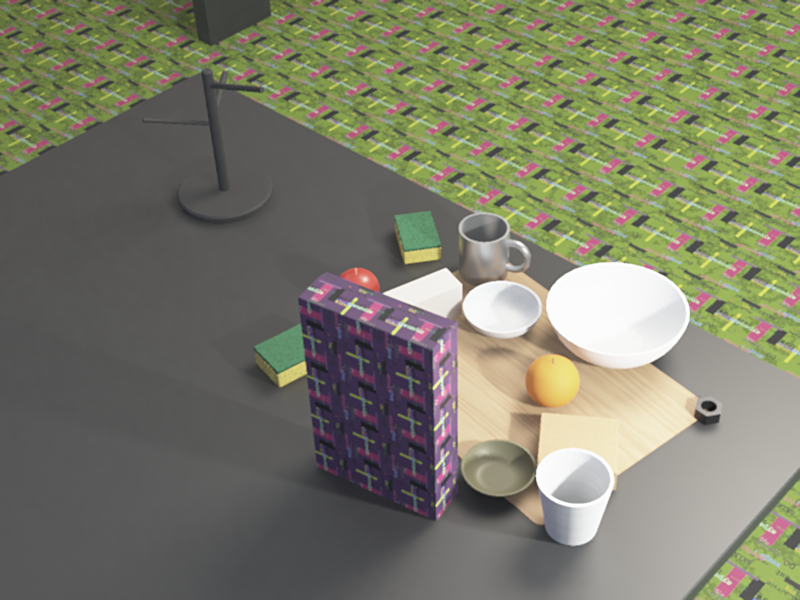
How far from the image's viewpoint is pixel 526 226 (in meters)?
3.412

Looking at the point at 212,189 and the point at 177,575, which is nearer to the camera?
the point at 177,575

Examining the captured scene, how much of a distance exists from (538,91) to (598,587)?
8.895ft

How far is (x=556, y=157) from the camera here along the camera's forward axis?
3.656m

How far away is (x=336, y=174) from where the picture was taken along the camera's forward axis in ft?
6.689

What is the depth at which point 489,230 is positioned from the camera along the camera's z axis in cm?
182.8

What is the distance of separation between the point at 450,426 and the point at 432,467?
52mm

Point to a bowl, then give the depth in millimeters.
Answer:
(617, 314), 1744 millimeters

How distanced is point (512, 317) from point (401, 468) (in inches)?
14.54

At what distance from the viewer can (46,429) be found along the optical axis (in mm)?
1626

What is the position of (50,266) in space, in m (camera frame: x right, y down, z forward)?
(-0.525, -0.050, 1.882)

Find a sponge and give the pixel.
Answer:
(417,237)

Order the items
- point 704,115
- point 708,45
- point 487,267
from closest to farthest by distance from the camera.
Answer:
1. point 487,267
2. point 704,115
3. point 708,45

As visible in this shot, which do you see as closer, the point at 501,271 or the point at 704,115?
the point at 501,271

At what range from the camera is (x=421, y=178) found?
3.598 m

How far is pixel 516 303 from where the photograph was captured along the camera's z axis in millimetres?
1767

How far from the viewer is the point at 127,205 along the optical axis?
6.537ft

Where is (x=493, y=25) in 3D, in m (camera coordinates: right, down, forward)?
(0.318, -0.933, 4.261)

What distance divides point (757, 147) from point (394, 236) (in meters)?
2.073
